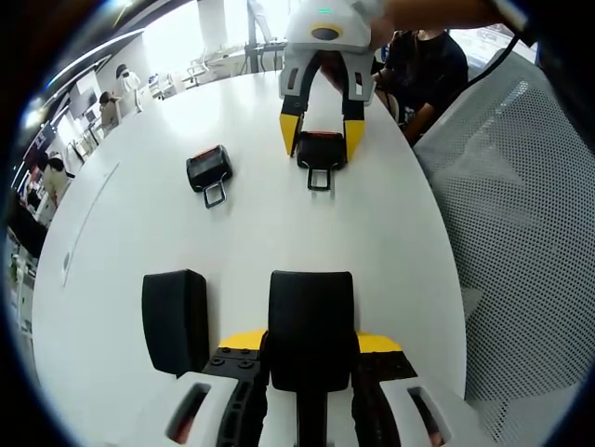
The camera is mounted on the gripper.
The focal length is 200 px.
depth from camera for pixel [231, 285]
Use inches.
Maybe 5.3 in.
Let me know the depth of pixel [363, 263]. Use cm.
14.4 cm, roughly.
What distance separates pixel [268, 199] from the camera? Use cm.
17.3 cm.
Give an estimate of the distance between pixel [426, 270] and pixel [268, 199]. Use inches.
Somewhere around 5.9 in.
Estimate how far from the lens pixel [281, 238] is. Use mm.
154 mm, roughly.
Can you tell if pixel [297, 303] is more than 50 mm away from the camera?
Yep.
